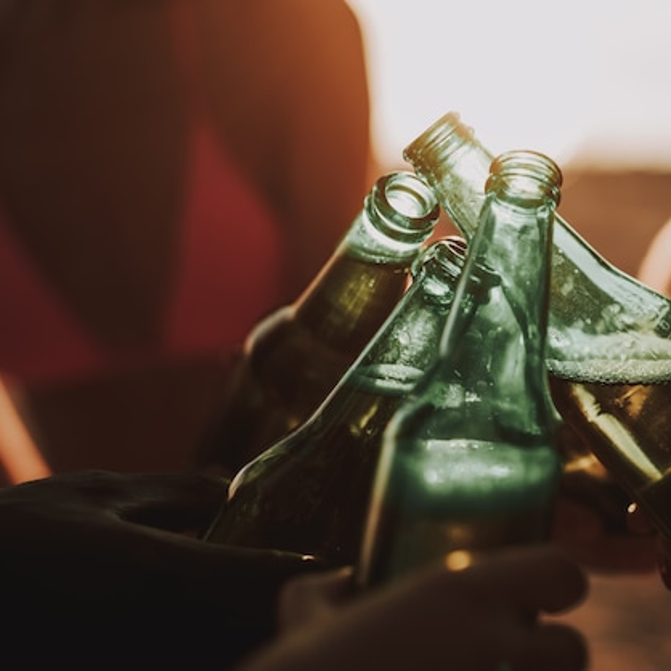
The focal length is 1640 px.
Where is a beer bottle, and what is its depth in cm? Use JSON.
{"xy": [655, 406], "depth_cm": 59.9}
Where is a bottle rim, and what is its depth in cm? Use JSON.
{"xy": [405, 204], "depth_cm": 62.3}
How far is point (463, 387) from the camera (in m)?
0.519
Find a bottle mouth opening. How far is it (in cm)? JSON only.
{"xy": [525, 175], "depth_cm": 55.8}
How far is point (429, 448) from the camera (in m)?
0.489
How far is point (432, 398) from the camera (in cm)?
50.5
